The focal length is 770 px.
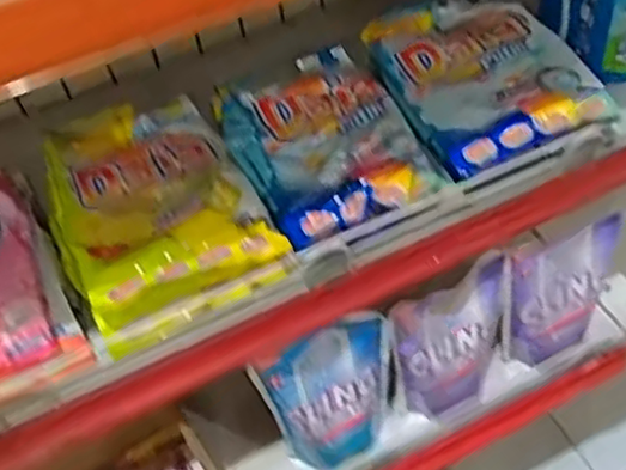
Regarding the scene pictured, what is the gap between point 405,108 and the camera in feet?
2.156

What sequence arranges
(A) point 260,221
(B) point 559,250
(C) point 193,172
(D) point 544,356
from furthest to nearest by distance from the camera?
1. (D) point 544,356
2. (B) point 559,250
3. (C) point 193,172
4. (A) point 260,221

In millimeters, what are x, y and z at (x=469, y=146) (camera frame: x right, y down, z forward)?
(124, -70, 600)

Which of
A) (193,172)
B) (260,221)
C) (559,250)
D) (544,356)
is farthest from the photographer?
(544,356)

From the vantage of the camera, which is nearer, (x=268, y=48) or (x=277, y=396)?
(x=277, y=396)

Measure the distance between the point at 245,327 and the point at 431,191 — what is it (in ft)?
0.590

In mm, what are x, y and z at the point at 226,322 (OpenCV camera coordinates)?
(-66, 67, 586)

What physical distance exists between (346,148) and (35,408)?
0.303m

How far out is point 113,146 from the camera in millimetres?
669

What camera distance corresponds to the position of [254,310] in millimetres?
588

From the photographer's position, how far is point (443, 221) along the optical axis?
1.990 ft

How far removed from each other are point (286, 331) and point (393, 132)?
0.602 ft

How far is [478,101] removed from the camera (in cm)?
63.7

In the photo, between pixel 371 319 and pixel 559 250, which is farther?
pixel 559 250

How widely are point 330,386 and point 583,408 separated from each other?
91.6cm

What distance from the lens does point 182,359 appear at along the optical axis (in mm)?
588

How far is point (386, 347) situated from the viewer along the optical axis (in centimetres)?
67.7

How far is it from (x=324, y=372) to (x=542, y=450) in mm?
520

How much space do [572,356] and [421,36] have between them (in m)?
0.363

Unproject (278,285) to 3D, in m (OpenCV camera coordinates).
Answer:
(-0.026, 0.038, 0.584)

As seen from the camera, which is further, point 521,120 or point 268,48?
point 268,48

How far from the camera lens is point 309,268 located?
581mm

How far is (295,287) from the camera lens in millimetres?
588
